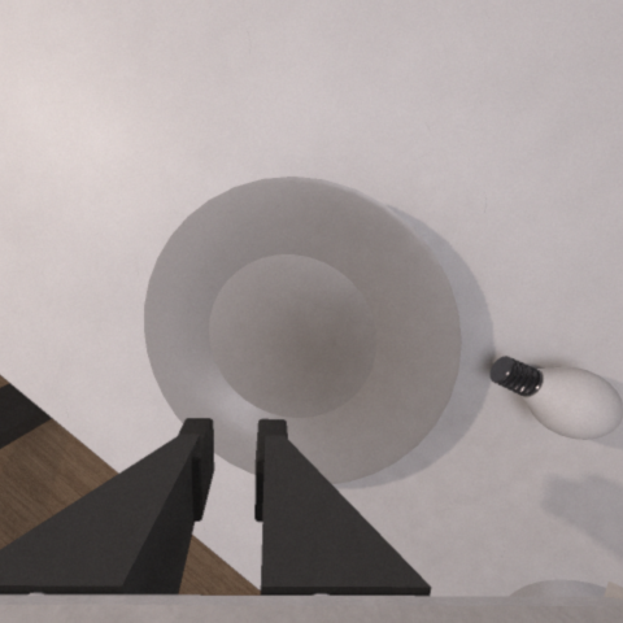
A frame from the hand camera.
side shift to align with the plate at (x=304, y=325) (m; use signs: + is right) = +0.03
the point at (x=43, y=188) vertical alignment error from the tool axis, hand camera (m; count down as positive) = -0.11
fingertip line-up move for the point at (x=473, y=561) (m; positive means right and down) = [+0.15, +0.16]
the bulb side relative to gripper (left/right) = right
